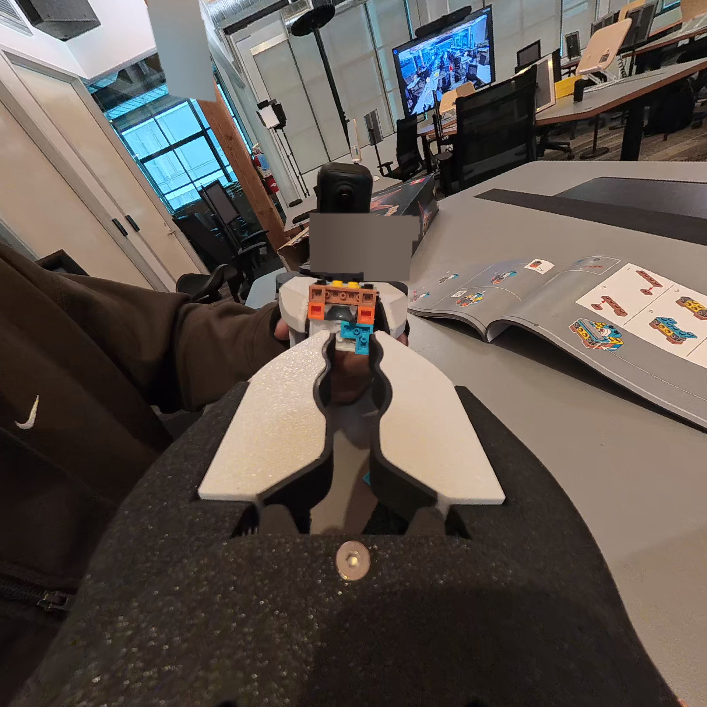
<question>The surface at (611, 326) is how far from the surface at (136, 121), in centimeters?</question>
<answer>623.1cm</answer>
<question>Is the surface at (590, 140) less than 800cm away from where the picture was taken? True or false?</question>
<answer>true</answer>
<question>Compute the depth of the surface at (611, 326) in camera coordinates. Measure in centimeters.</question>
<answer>22.6cm</answer>
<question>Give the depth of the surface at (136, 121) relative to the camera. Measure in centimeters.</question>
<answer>429.4cm</answer>
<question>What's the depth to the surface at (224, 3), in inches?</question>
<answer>138.9in</answer>
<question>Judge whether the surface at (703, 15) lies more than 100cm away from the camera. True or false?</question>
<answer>true</answer>
